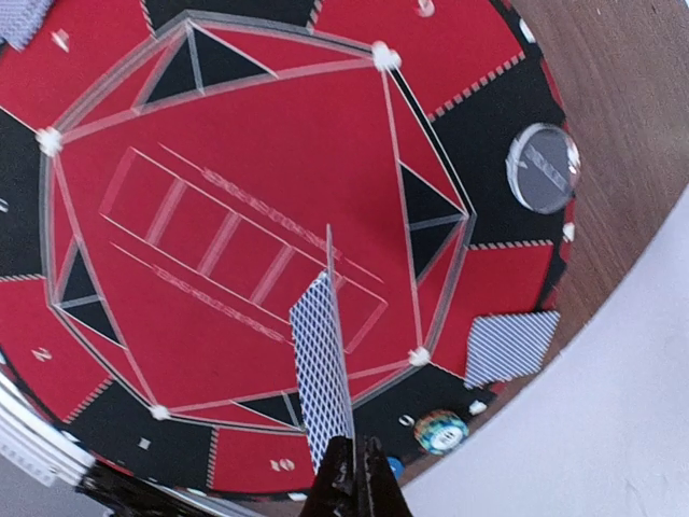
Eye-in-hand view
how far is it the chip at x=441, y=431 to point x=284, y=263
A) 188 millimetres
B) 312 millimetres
A)
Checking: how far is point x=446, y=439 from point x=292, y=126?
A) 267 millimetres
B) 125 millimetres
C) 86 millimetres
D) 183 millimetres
A)
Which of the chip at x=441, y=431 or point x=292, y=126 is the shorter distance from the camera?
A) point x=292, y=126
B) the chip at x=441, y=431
A)
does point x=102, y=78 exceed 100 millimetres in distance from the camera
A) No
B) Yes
B)
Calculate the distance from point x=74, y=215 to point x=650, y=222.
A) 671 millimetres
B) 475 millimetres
B)
